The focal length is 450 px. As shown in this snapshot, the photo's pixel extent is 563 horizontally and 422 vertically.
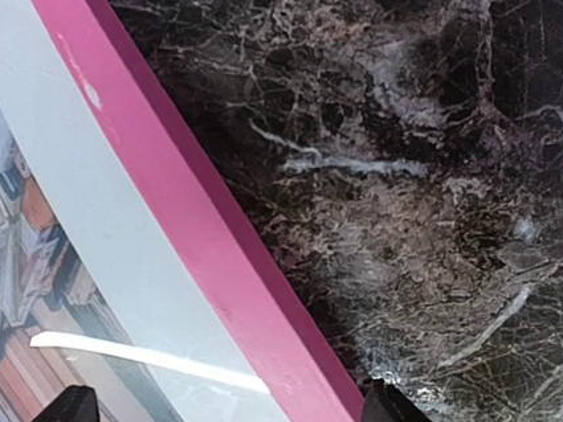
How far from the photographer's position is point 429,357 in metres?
0.151

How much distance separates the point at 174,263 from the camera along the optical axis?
155mm

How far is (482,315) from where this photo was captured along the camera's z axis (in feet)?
0.472

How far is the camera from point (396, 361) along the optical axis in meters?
0.154

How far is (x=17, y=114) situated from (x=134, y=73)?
0.210 ft

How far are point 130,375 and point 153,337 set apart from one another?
0.024m

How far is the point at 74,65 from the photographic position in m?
0.146

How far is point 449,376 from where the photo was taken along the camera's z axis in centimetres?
15.0

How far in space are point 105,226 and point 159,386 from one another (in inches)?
2.67

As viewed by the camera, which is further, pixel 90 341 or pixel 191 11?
pixel 90 341

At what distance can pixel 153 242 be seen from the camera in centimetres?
15.7

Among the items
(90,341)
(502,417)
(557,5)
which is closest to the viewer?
(557,5)

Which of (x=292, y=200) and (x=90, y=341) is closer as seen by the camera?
(x=292, y=200)

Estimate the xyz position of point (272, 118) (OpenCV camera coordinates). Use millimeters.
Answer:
(-3, -31, 150)

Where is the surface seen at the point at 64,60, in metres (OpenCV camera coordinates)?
(-0.081, -0.056, 0.149)

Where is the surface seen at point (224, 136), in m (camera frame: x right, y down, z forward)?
(-0.020, -0.026, 0.155)

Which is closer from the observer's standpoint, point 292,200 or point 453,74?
point 453,74

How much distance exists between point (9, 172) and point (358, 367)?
162mm

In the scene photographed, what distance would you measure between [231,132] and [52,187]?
77mm

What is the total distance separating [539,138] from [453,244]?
0.045 metres

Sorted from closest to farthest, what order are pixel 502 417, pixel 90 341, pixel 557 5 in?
1. pixel 557 5
2. pixel 502 417
3. pixel 90 341

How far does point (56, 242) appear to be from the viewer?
169 millimetres

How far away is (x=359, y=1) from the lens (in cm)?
13.5
